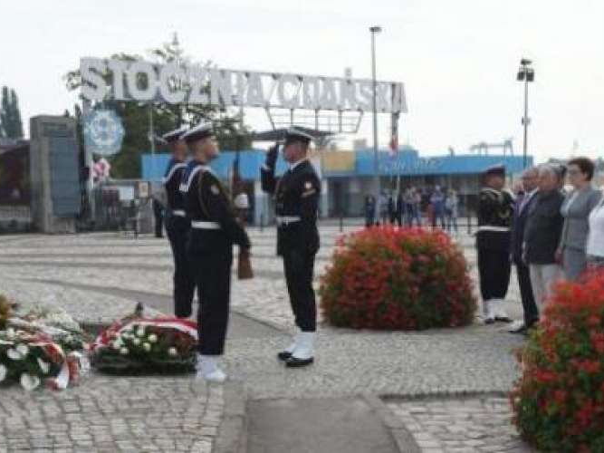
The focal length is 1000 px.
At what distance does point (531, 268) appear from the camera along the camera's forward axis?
9.42 m

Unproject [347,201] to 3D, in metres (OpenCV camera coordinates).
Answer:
(2.61, -1.43, 57.83)

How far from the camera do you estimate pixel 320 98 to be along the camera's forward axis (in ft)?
141

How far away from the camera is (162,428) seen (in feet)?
18.0

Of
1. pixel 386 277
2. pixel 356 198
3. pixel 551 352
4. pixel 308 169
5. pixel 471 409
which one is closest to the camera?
pixel 551 352

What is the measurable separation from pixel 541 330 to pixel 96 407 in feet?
8.59

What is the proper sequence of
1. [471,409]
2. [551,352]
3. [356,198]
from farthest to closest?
[356,198] → [471,409] → [551,352]

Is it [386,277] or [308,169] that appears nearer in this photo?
[308,169]

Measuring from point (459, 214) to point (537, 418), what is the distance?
46883 mm

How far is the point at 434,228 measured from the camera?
456 inches

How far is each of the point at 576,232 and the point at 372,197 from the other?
2863 centimetres

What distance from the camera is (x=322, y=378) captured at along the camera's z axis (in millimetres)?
7602

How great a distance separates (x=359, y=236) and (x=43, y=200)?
27688mm

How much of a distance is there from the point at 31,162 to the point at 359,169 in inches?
910

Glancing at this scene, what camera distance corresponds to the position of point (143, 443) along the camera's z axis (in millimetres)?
5215

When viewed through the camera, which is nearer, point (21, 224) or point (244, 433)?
point (244, 433)

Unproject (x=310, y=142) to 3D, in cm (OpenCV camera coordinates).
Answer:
(7, -69, 822)

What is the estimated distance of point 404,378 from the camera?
764cm

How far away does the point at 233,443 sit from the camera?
5.35 meters

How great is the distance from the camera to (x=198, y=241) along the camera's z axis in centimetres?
730

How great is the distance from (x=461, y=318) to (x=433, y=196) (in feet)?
86.3

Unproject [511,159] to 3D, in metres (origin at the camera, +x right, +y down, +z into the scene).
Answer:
(12.09, -3.90, 58.09)

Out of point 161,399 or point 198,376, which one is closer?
point 161,399
